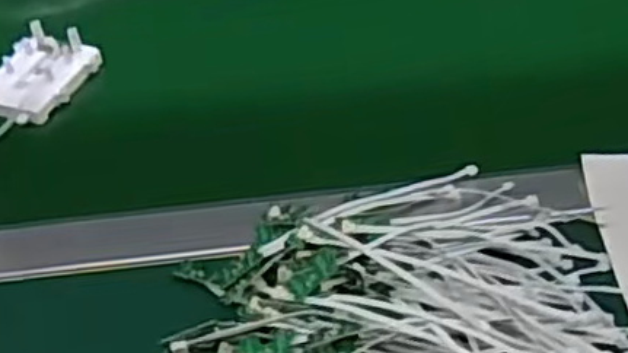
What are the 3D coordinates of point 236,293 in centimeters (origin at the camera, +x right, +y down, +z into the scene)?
(-4.3, 6.7, 53.0)

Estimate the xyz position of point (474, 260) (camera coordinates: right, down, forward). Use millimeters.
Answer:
(92, 48, 516)

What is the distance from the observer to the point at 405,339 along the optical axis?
47.7cm

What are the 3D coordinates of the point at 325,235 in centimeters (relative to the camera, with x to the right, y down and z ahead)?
(0.8, 3.4, 52.0)

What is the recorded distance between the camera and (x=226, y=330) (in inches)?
19.58

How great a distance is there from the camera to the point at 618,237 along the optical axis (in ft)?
1.75

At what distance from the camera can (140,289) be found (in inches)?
21.68

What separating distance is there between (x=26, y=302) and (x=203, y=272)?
0.371 ft

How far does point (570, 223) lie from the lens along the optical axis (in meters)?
0.55

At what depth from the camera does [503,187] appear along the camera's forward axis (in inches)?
22.30

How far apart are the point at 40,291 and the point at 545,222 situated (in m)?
0.31

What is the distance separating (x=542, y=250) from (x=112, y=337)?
257 mm

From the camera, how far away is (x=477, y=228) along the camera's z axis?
539 millimetres

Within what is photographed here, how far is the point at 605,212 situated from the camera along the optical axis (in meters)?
0.55

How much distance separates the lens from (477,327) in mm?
473

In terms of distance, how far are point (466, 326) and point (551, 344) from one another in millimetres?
45
